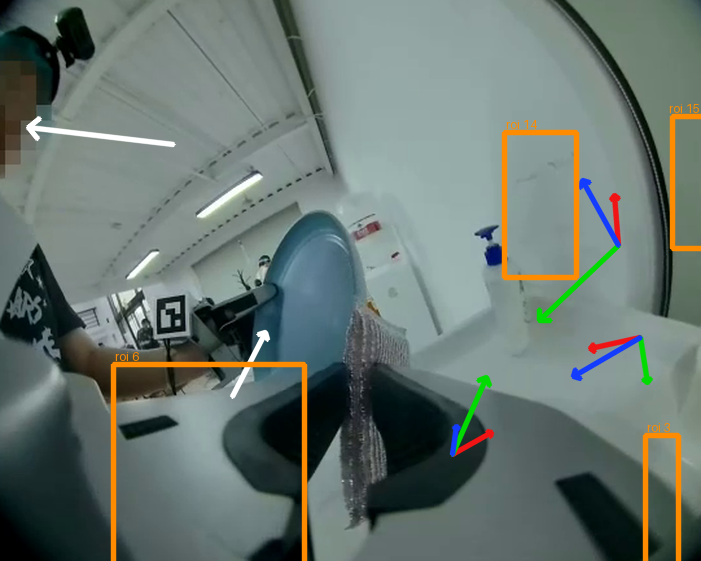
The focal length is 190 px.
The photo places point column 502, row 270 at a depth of 9 in.
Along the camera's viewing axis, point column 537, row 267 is 10 in out.
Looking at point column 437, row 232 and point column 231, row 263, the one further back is point column 231, row 263.
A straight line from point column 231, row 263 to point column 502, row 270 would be 201 in long.
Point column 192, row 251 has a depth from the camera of 167 in.
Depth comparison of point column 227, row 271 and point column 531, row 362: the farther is point column 227, row 271.
